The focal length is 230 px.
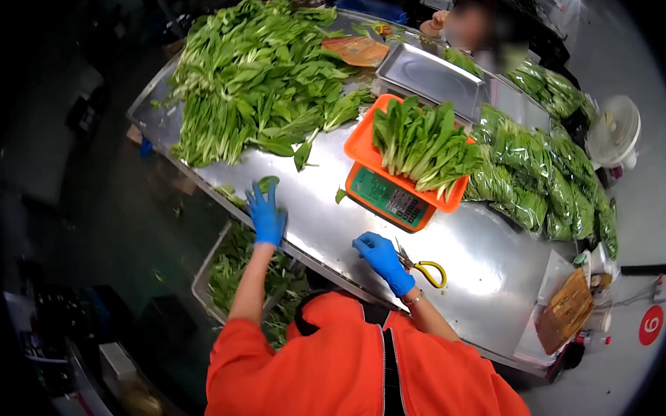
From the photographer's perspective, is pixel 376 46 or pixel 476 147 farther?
pixel 376 46

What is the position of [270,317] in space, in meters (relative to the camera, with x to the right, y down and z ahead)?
(-0.396, 0.684, 1.269)

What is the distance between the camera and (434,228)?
0.571 metres

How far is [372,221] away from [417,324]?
28.9cm

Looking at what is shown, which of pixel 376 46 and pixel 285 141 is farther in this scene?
pixel 376 46

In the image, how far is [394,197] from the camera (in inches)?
21.13

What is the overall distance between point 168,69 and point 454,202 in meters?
1.555

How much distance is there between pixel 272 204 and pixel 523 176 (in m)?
0.734

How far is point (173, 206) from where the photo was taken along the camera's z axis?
1555mm

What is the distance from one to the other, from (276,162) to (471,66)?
0.866 meters

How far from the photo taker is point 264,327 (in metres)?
1.303

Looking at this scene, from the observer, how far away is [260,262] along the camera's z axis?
1.516 feet

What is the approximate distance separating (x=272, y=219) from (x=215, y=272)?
84.4cm

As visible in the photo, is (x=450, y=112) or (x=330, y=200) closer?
(x=450, y=112)

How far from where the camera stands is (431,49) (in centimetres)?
78.0

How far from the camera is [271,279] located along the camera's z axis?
1.046 metres

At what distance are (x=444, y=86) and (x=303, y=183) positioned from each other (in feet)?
1.791

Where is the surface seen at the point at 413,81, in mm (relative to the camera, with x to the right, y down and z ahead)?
(248, -395, 598)

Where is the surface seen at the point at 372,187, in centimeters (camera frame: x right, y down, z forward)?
(9.8, -5.1, 56.0)

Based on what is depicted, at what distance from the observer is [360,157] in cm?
51.0

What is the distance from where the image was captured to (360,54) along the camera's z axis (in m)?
0.728

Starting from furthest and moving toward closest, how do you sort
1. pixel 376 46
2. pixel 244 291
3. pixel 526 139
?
pixel 376 46 → pixel 526 139 → pixel 244 291

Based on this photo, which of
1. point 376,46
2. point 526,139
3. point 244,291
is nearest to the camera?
point 244,291
